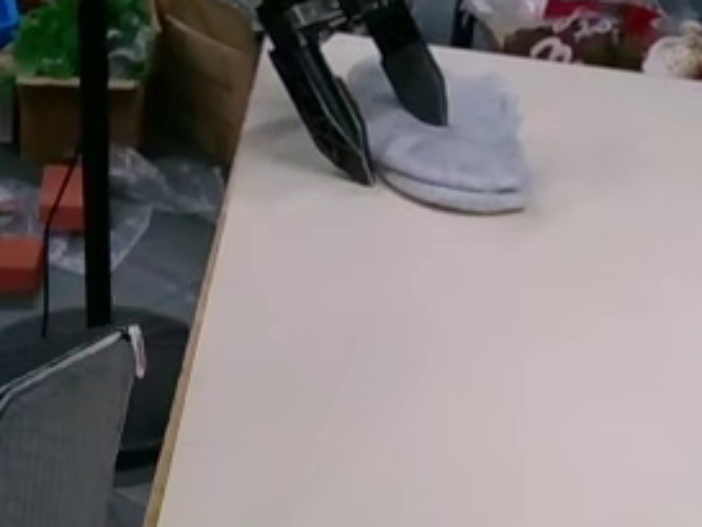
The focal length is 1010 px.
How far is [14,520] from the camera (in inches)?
2.91

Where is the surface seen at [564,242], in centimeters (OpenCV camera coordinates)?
(9.6, -0.9, 44.7)

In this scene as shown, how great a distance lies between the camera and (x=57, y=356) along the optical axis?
3.46 inches

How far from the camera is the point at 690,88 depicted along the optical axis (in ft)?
2.320

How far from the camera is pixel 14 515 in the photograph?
0.243 feet

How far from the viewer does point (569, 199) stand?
0.490 metres

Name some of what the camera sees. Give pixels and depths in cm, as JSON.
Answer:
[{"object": "grey socks", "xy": [451, 147], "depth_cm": 48.3}]

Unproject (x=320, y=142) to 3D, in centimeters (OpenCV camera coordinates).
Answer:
(-1.3, -5.6, 47.3)

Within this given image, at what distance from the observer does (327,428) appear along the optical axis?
31.0cm

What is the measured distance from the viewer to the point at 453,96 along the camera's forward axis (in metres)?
0.542

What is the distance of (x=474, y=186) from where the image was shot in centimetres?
45.7
